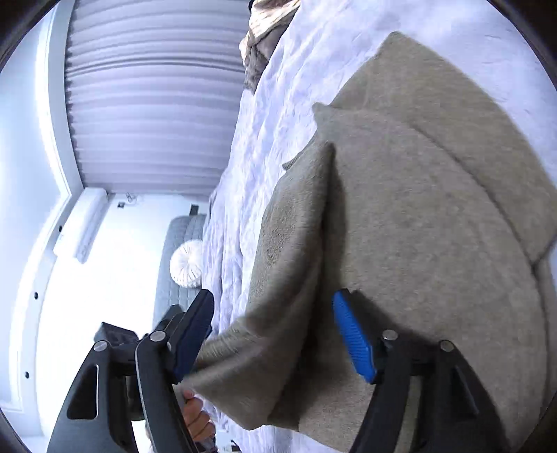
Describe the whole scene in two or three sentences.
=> A wide, distorted view shows a greyish-brown piece of fabric or clothing spread over a pale, rumpled sheet. Black gripper fingers reach in from the lower part of the picture, with folds of the fabric around them. A bright, white room is visible in the background on the left.
I want to know how far the sweater at [435, 227] is from the camera. Reply in plain English.
=> It's about 71 mm away.
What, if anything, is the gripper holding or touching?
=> Touching the greyish-brown fabric
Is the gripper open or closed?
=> Open
